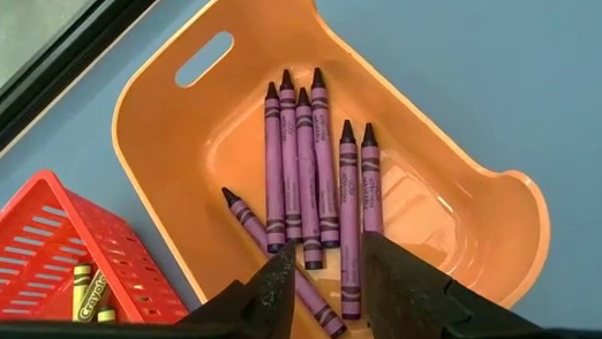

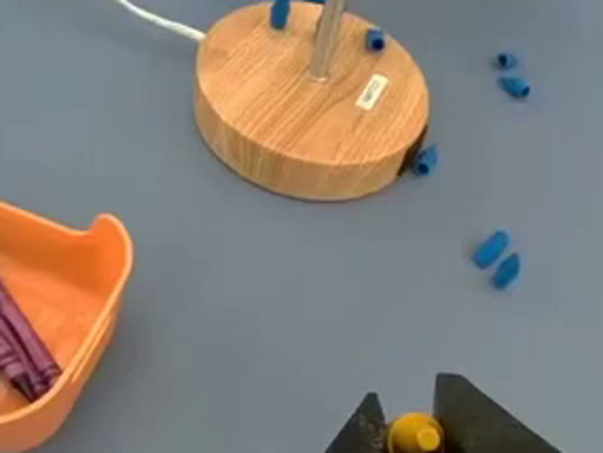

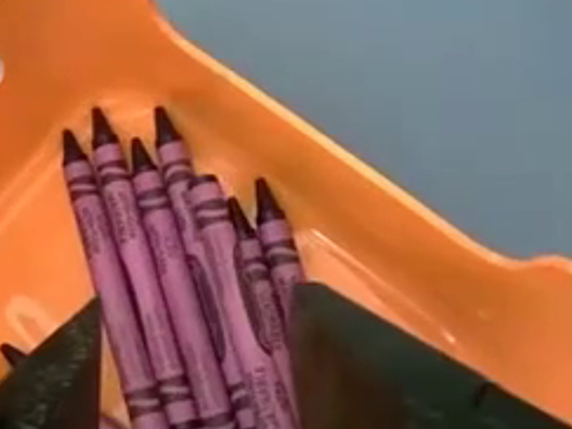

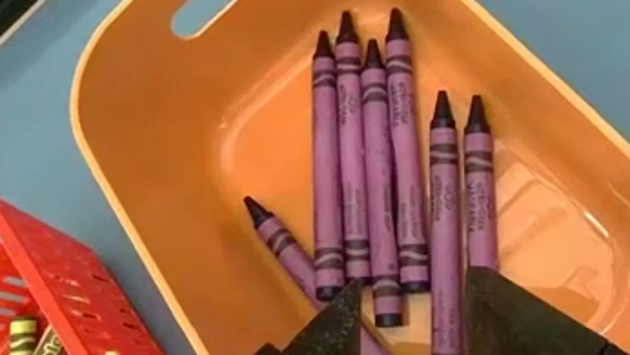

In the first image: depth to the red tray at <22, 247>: 0.18 m
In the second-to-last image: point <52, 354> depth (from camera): 0.08 m
